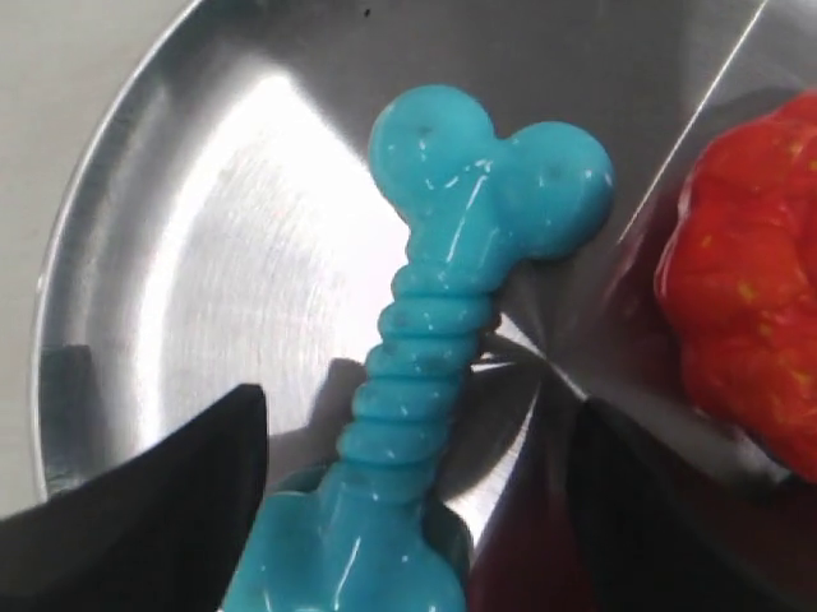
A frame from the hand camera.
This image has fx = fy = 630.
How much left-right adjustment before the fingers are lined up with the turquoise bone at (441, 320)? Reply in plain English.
It's 0.6 cm to the right.

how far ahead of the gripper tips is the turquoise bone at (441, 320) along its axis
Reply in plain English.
Approximately 3.0 cm.

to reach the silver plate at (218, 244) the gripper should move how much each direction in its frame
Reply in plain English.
Go 5.2 cm to the left, 2.3 cm up and 6.3 cm forward.

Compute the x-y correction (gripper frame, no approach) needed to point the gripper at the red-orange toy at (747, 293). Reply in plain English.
Aligning the claw with the red-orange toy at (747, 293) in the gripper's frame takes 6.3 cm to the right and 2.9 cm up.

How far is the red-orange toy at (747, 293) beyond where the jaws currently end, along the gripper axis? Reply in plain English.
Looks like 1.1 cm.

